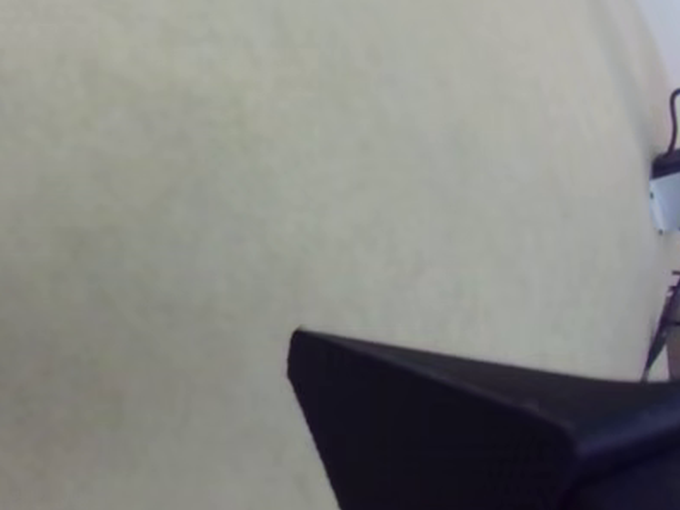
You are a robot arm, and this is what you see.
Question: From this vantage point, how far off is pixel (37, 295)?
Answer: 15.3 cm.

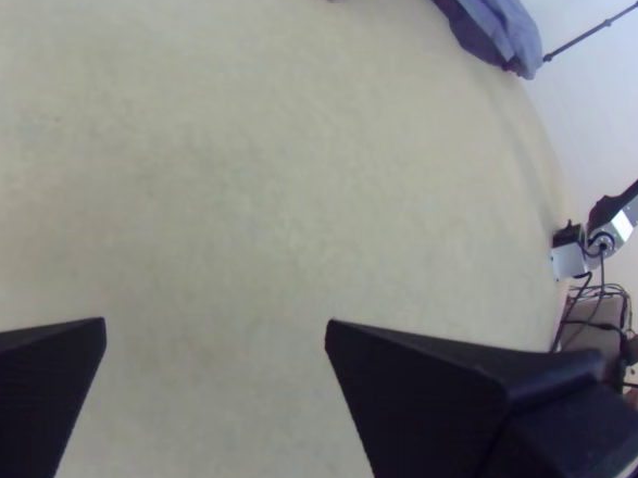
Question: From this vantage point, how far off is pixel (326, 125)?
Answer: 28.3 cm.

